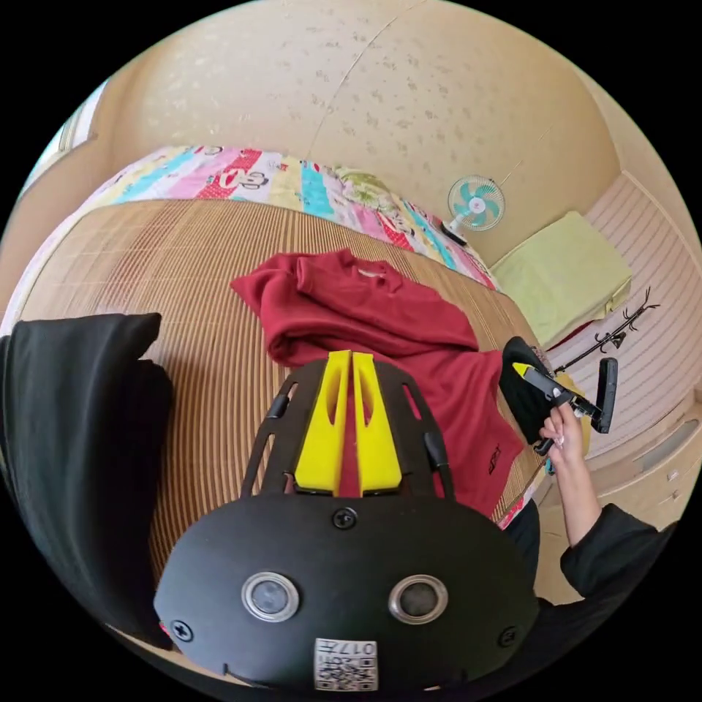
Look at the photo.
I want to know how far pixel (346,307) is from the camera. Looks like 38.7 centimetres.
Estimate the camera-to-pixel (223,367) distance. Close to 27.3 centimetres.
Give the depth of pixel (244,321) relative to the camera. Looks like 32.6 centimetres.
